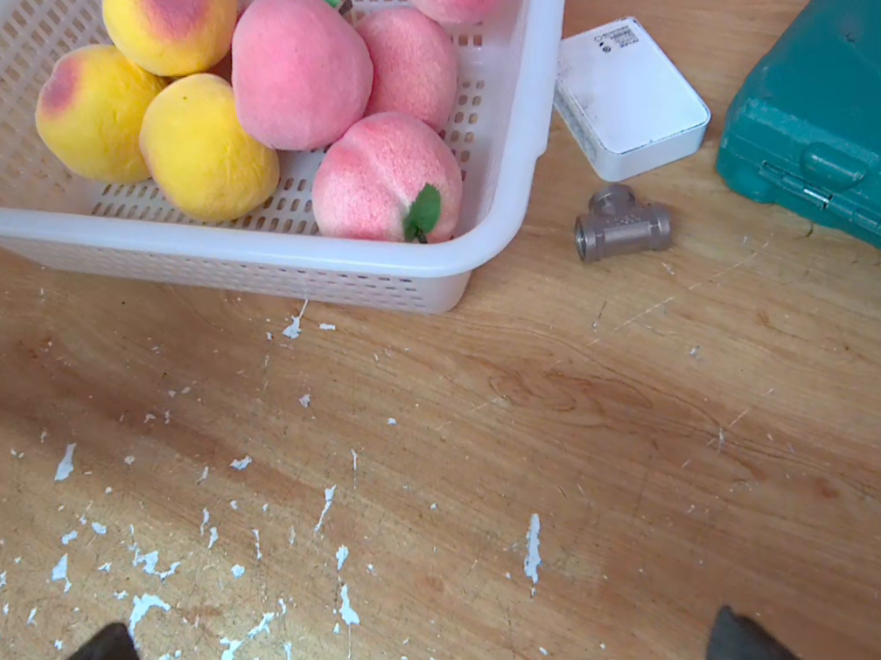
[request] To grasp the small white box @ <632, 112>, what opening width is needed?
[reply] Approx. 0.076 m.
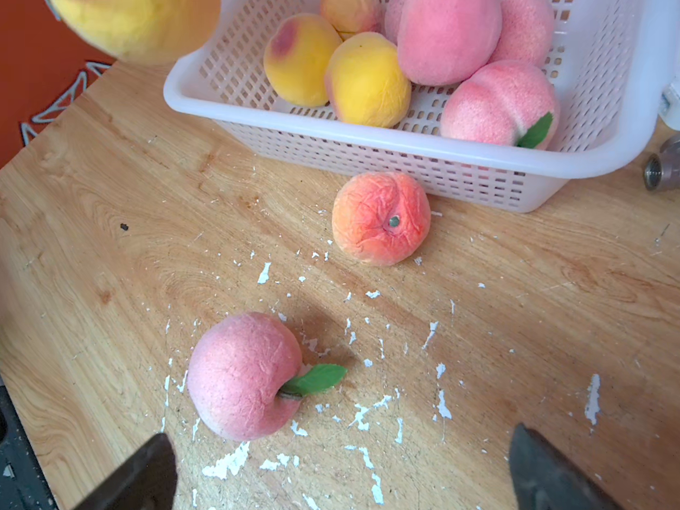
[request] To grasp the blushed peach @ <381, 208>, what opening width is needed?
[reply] Approx. 0.070 m.
